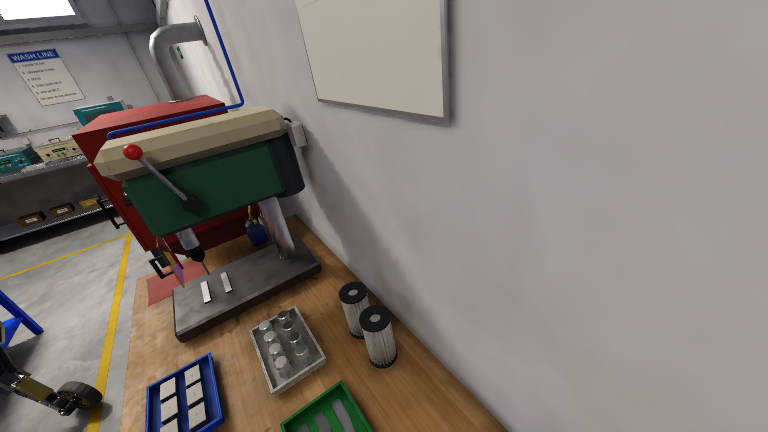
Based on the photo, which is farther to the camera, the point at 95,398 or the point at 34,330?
the point at 34,330

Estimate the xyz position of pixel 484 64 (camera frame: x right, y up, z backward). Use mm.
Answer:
(111, 167, -326)

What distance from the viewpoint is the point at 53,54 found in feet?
11.597

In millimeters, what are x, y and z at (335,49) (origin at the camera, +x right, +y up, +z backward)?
(-91, 313, -555)

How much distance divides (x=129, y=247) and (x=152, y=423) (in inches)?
133.86

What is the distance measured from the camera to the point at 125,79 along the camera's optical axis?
13.003 ft

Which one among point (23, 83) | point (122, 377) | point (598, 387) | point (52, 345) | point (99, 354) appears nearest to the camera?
point (598, 387)

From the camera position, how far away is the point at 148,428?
680 millimetres

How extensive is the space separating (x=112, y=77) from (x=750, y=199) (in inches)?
220.70

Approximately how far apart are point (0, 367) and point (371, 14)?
2364 mm

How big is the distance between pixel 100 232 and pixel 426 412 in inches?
186.32

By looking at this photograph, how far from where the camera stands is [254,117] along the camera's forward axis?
839mm

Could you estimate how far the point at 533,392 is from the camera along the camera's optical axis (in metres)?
0.485

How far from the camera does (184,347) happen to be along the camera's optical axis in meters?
0.894

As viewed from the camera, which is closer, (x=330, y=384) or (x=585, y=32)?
(x=585, y=32)

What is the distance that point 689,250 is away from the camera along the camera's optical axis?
0.792 ft

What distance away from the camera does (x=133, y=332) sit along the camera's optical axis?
97.6 cm

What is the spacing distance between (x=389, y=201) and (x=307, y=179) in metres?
0.559

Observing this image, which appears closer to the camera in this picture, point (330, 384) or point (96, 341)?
point (330, 384)

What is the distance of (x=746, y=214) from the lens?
0.207m

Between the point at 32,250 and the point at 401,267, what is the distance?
5.072 metres

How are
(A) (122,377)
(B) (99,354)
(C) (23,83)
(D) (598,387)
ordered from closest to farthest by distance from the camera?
(D) (598,387) → (A) (122,377) → (B) (99,354) → (C) (23,83)

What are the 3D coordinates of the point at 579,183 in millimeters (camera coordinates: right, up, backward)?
(193, 32, -293)
